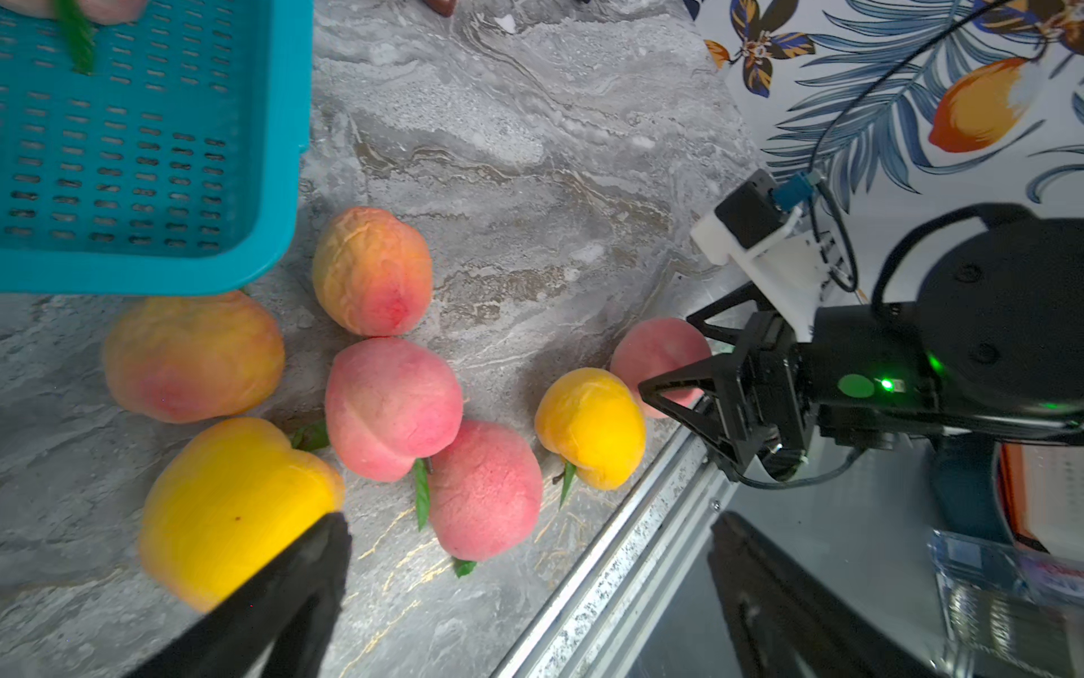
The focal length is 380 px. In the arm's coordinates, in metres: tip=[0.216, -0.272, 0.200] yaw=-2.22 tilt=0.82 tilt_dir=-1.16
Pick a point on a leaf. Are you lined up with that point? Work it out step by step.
Leaf: at (423, 521)
Spot straight below the gripper: (420, 467)
Gap right in the image ≈ 0.004 m
Gap up in the image ≈ -0.028 m
Image right, in the arm's axes = (cos(yaw), sin(yaw)) = (cos(-2.22), sin(-2.22)) = (-0.605, -0.797)
Image up, in the arm's axes = (-sin(yaw), cos(yaw)) = (0.797, -0.605)
Move = gap right · image right + gap up · image up = 0.004 · (-0.605, -0.797) + (-0.028) · (0.797, -0.605) = (-0.025, 0.014) m
Goal = tip + move = (0.216, -0.272) + (-0.025, 0.014) = (0.191, -0.258) m
Length of the move = √((-0.025)² + 0.014²) = 0.029 m
Lined up (within 0.02 m)? 0.029 ≥ 0.02, so no
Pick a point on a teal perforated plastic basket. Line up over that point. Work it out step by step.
Teal perforated plastic basket: at (152, 151)
Spot straight below the gripper: (420, 467)
Gap right in the image ≈ -0.156 m
Gap up in the image ≈ 0.169 m
Image right, in the arm's axes = (cos(yaw), sin(yaw)) = (cos(-2.22), sin(-2.22)) = (-0.605, -0.797)
Image up, in the arm's axes = (-sin(yaw), cos(yaw)) = (0.797, -0.605)
Move = gap right · image right + gap up · image up = -0.156 · (-0.605, -0.797) + 0.169 · (0.797, -0.605) = (0.229, 0.022) m
Goal = tip + move = (0.216, -0.272) + (0.229, 0.022) = (0.445, -0.250) m
Length of the move = √(0.229² + 0.022²) = 0.230 m
Lined up before moving (within 0.02 m)? 0.230 ≥ 0.02, so no
